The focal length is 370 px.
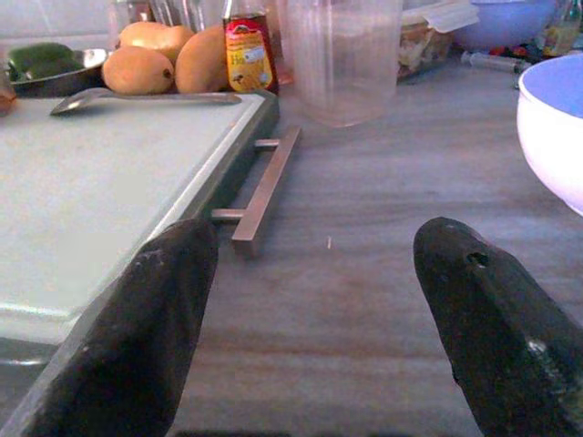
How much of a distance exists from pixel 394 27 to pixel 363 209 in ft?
0.574

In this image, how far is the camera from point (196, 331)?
0.085 metres

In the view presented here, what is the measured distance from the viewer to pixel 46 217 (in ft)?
0.651

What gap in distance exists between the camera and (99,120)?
31.4cm

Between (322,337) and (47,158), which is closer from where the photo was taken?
(322,337)

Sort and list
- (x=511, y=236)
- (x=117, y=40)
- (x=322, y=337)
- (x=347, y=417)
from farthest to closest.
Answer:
1. (x=117, y=40)
2. (x=511, y=236)
3. (x=322, y=337)
4. (x=347, y=417)

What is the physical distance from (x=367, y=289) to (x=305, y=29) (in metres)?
0.211

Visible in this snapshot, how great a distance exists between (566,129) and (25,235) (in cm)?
25.6

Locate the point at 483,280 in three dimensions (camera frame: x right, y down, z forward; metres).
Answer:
(0.034, 0.011, 0.067)

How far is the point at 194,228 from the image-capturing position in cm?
8.8

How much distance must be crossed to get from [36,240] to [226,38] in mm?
259

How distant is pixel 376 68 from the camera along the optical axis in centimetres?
30.3

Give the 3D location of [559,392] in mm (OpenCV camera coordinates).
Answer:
(37, 24, 51)

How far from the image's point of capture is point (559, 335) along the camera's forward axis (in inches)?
2.16

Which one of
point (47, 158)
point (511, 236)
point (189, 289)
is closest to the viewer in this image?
point (189, 289)

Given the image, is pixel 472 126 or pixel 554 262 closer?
pixel 554 262

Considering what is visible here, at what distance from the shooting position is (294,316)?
0.156 meters

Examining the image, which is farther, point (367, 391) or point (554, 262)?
point (554, 262)

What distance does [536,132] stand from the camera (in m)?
0.169

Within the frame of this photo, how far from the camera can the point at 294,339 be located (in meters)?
0.148

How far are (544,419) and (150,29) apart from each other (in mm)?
502

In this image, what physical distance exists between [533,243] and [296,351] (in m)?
0.126

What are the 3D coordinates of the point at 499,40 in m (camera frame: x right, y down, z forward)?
(0.240, -0.207, 0.429)
